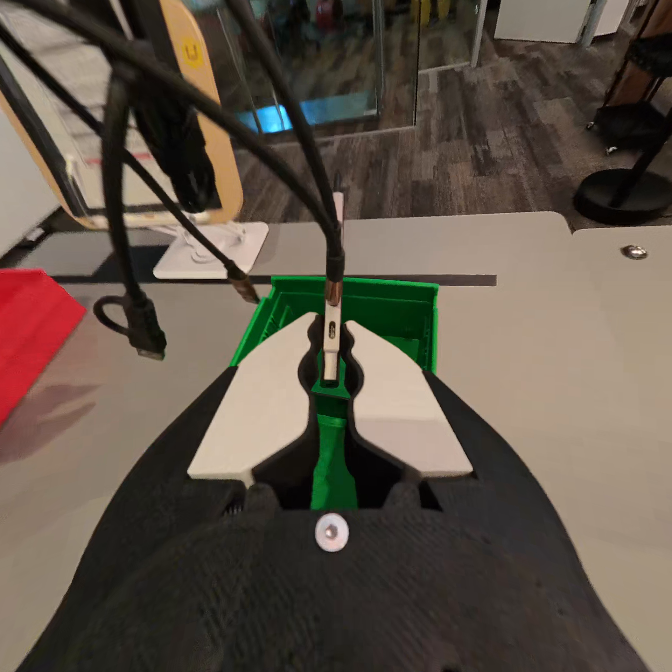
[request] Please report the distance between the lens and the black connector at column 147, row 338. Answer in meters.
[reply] 0.141 m
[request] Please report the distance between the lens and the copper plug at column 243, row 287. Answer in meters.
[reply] 0.222 m
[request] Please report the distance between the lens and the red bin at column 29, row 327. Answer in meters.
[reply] 0.472 m
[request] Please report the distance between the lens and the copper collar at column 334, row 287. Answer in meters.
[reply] 0.122 m
